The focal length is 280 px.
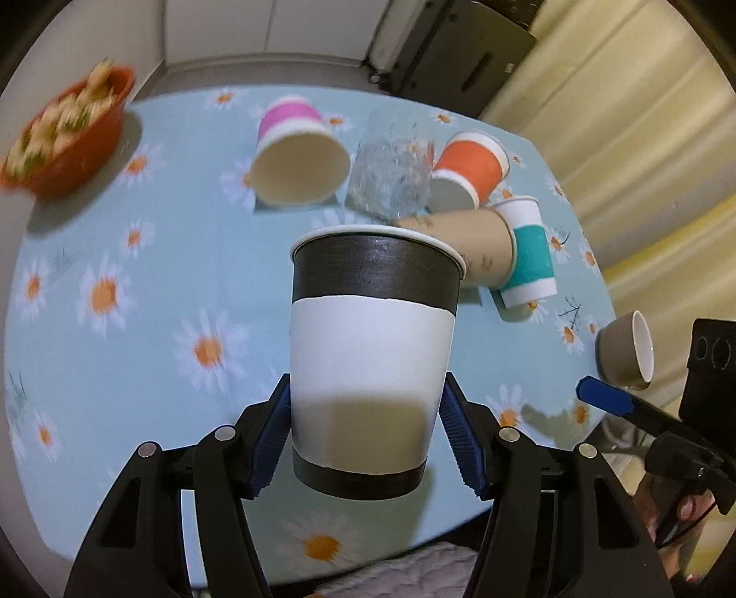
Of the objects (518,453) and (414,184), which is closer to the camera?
(518,453)

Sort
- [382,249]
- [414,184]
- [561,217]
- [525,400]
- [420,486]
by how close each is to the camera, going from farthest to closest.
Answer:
[561,217], [525,400], [414,184], [420,486], [382,249]

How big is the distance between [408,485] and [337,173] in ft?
0.675

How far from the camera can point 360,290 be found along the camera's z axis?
85 mm

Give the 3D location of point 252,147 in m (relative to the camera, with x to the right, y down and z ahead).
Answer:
(-0.112, -0.155, 0.226)

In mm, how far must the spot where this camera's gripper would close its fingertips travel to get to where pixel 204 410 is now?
112

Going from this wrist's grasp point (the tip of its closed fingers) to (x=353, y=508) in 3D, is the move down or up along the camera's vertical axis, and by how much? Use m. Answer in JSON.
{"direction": "down", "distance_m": 0.103}

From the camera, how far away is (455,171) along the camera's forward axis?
22.2 cm

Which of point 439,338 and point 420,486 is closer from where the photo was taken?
point 439,338

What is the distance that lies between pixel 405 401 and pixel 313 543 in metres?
0.150

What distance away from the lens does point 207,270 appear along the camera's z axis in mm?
180

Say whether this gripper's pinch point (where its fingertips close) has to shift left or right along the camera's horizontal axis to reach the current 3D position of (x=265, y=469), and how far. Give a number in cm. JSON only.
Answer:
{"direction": "left", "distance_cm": 3.2}

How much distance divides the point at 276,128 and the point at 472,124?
0.362m

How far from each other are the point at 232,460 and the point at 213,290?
0.468ft

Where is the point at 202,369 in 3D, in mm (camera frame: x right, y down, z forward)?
(-109, 40, 159)

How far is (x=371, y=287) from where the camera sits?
85mm

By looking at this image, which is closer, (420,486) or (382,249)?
(382,249)

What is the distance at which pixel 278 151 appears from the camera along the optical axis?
16.3cm

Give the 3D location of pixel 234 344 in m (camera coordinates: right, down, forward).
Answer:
(-0.089, 0.024, 0.172)

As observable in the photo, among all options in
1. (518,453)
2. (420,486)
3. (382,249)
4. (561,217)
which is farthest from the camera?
(561,217)

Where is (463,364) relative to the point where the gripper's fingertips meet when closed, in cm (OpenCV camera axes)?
(7.8, 1.1, 9.1)

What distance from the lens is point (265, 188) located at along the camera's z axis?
0.623ft

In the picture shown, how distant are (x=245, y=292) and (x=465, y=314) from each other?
17.9 cm

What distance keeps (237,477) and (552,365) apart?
0.306 meters

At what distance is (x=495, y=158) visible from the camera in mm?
235

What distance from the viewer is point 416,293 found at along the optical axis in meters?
0.088

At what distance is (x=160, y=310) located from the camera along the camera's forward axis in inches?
6.30
